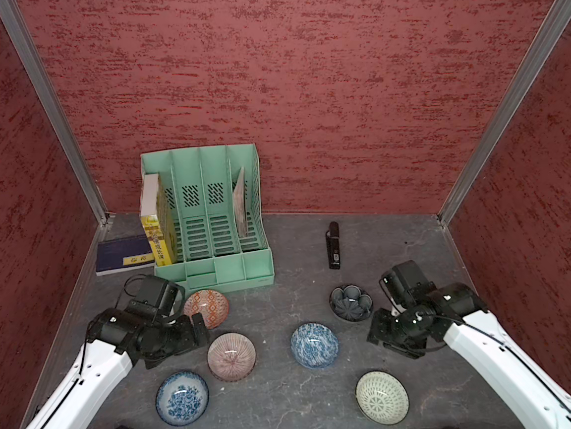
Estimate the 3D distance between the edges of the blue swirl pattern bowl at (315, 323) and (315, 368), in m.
0.109
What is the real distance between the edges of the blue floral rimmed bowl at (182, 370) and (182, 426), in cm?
12.0
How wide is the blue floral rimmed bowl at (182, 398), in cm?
12.2
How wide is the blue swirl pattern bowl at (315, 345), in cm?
12.3
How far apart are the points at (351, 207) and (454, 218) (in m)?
0.353
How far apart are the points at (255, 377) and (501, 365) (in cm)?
55.3
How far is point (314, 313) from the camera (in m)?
1.004
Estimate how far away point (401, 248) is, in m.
1.150
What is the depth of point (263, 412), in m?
0.832
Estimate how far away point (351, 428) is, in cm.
81.3
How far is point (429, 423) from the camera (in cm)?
82.5
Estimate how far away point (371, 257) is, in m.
1.125
